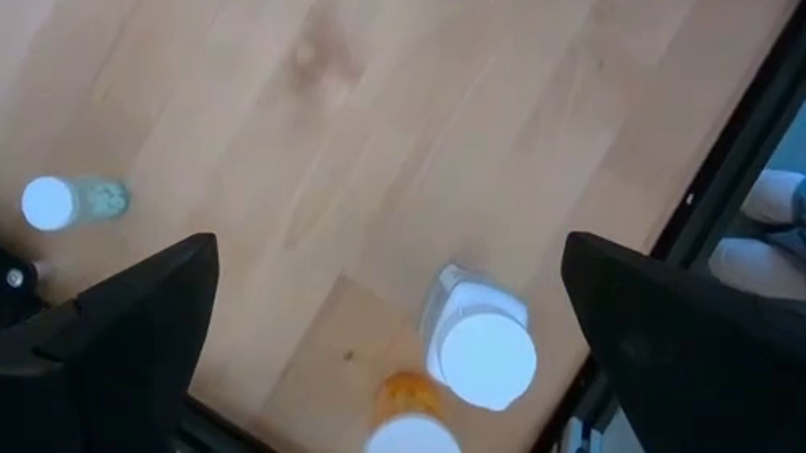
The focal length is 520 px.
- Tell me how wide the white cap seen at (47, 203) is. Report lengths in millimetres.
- 27 mm
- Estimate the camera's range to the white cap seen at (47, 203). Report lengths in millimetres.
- 252 mm
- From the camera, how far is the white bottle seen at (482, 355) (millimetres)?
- 214 mm
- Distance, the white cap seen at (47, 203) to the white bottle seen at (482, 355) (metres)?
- 0.214 m
